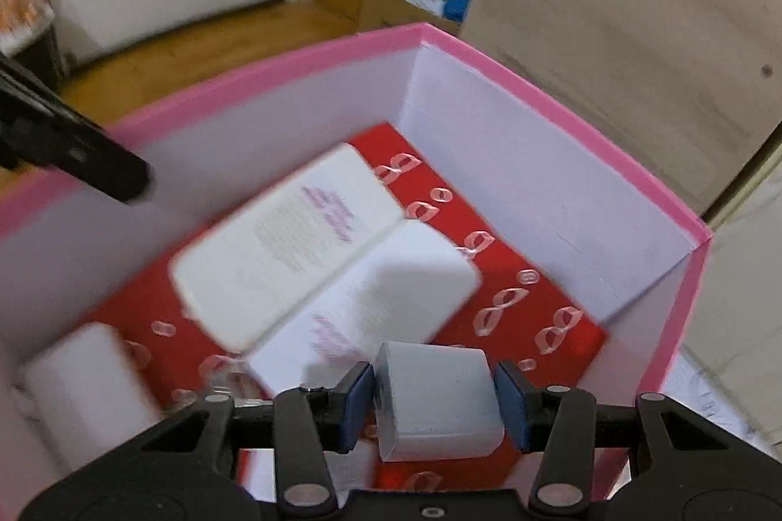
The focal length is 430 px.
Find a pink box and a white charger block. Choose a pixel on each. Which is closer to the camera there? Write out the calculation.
Pink box: at (558, 191), depth ≈ 23.3 cm
White charger block: at (436, 404), depth ≈ 12.8 cm
Depths: 12.8 < 23.3
Closer: white charger block
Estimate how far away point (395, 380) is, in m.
0.131
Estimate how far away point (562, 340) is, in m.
0.239
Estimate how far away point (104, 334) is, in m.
0.144
